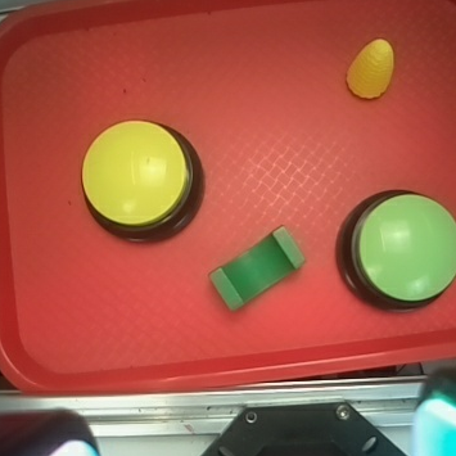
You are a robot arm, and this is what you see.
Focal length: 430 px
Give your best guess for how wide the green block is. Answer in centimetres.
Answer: 3.0 centimeters
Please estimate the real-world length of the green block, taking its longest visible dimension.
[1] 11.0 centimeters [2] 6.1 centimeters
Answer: [2] 6.1 centimeters
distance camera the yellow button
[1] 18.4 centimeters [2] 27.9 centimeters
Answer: [2] 27.9 centimeters
